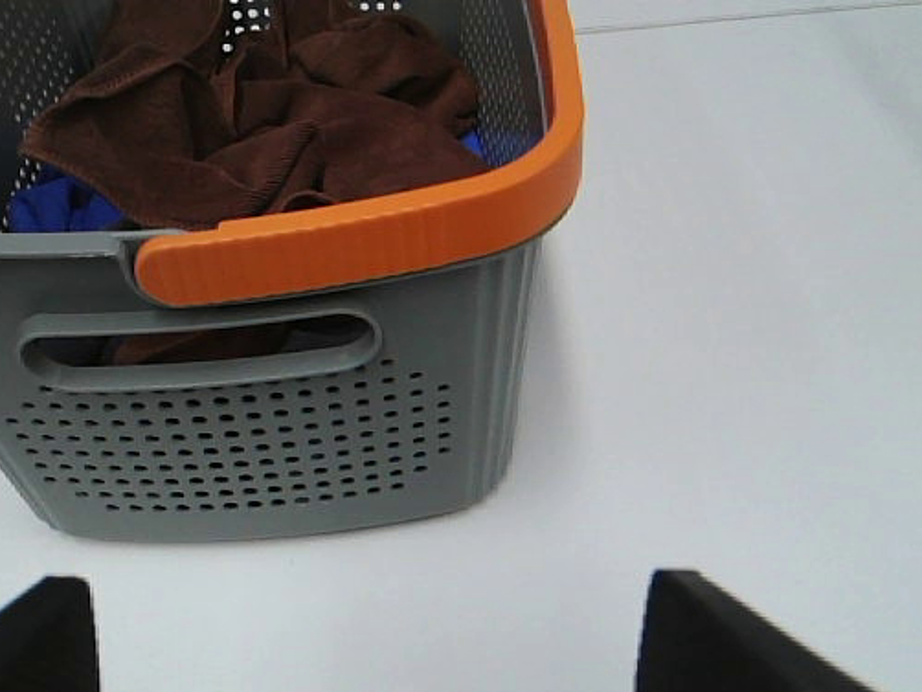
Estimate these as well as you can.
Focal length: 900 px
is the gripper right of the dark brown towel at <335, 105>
Yes
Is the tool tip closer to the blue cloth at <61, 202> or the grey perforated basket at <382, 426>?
The grey perforated basket
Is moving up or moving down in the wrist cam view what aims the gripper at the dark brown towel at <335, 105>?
Up
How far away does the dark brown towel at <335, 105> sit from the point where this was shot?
About 48.0 centimetres
